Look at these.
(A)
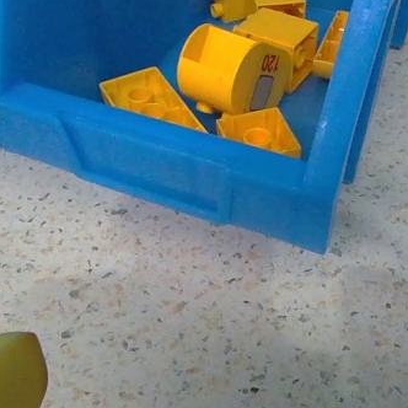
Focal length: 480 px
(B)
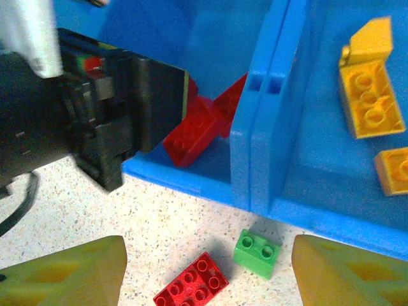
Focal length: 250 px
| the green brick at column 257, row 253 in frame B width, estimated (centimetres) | 3 |
